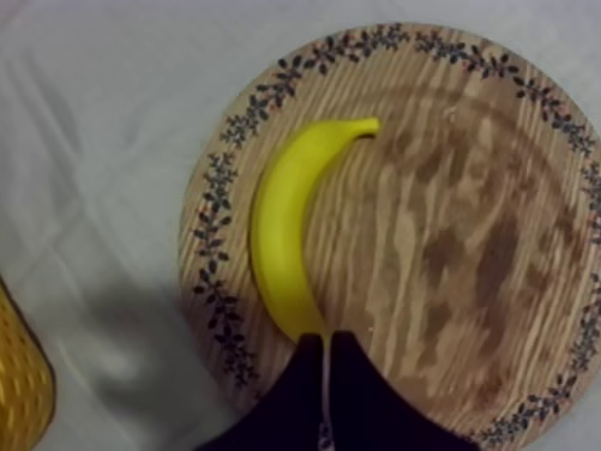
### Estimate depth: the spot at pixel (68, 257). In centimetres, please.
That's 33.6 cm.

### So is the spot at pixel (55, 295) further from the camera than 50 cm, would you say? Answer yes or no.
No.

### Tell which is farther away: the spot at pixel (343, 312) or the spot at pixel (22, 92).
The spot at pixel (22, 92), by depth.

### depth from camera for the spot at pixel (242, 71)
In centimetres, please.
The depth is 33.9 cm.

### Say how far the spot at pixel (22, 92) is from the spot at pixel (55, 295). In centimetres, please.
About 19.0 cm apart.

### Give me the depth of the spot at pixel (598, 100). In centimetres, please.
I'd estimate 30.5 cm.

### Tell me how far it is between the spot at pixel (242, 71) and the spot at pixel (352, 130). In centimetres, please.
About 10.1 cm, straight-line.

